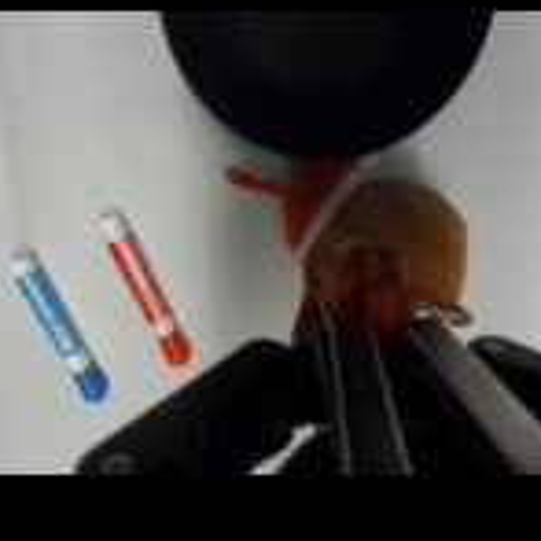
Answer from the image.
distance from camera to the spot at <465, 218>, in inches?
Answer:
12.6 in
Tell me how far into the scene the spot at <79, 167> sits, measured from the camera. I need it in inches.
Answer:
12.1 in
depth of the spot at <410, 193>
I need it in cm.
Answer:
25.9 cm
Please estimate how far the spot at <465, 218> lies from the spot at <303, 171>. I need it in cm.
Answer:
12.4 cm
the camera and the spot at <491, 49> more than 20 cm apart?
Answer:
yes
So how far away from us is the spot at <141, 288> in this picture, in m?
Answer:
0.319 m
